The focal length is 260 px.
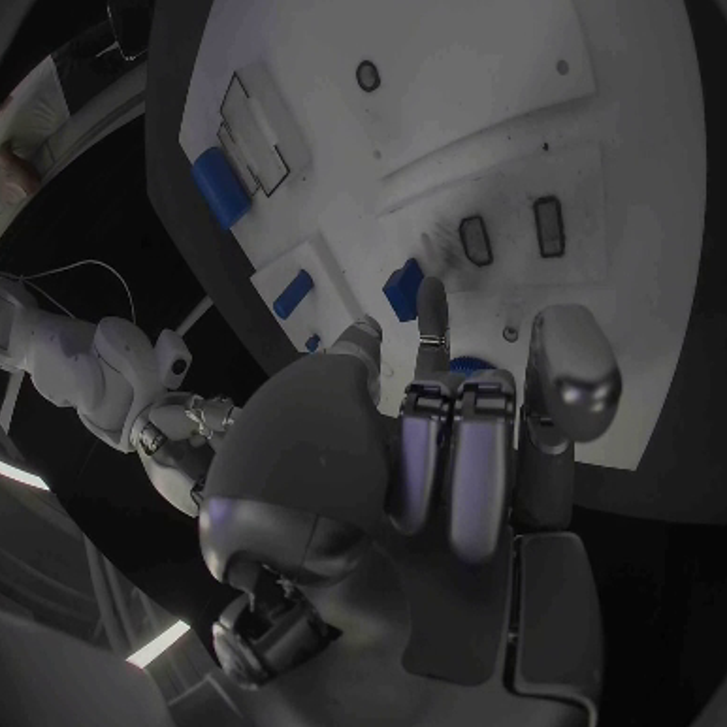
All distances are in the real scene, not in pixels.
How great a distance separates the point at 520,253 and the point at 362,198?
0.321ft

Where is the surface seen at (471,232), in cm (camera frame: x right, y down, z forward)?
(5.3, -5.2, 11.3)

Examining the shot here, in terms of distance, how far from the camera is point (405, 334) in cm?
21.3

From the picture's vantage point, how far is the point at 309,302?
244 millimetres

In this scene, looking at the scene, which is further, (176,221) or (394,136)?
(176,221)

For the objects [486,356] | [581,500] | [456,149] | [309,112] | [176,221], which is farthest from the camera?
[176,221]

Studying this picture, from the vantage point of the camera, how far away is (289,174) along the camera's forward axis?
0.141 meters

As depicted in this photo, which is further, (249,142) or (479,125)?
(249,142)

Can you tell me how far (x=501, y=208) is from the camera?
96mm

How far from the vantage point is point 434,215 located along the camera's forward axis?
0.120 metres

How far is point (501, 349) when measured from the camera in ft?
0.528

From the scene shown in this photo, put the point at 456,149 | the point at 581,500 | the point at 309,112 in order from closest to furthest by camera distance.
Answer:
the point at 456,149
the point at 309,112
the point at 581,500

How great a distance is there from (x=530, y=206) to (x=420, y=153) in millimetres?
54

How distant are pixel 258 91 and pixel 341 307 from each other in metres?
0.148

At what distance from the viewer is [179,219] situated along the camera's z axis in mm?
386

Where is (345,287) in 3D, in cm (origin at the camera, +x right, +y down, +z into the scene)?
(-1.5, -5.1, 21.2)

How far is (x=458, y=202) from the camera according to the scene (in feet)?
0.352

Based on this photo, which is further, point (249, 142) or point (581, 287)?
point (249, 142)

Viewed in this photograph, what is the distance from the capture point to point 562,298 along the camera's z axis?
0.111 meters

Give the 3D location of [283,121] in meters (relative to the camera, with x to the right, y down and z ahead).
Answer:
(-0.053, -0.122, 0.131)

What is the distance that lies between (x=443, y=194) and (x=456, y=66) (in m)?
0.049

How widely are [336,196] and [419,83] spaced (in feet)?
0.293

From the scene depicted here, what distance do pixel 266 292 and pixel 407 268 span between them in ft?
0.670
